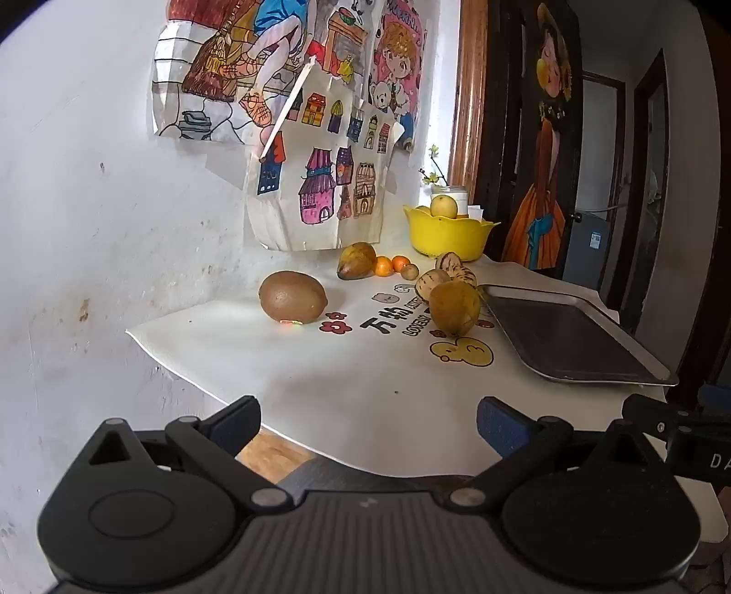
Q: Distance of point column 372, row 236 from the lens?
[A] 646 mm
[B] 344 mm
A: [A] 646 mm
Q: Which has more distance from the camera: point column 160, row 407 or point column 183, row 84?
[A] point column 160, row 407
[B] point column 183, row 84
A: [A] point column 160, row 407
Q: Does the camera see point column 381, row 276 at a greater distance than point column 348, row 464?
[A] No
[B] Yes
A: [B] Yes
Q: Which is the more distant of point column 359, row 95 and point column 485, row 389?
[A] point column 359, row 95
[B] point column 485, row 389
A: [A] point column 359, row 95
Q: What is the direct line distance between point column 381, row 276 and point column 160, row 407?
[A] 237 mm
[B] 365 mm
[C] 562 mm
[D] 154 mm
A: [B] 365 mm
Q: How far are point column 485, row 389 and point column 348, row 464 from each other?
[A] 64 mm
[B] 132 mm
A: [B] 132 mm
